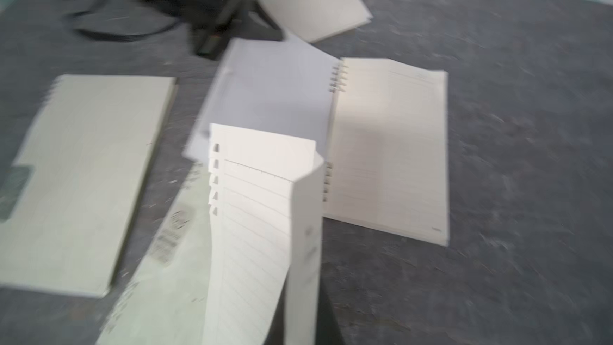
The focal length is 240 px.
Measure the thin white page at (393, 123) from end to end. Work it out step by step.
True size ≈ 22.9 cm
Opposite edges: (385, 231), (398, 63)
Size in the image = √((398 - 385)² + (231 - 63)²) = 169 px
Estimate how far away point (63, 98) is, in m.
0.361
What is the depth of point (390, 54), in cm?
36.7
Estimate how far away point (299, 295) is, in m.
0.075
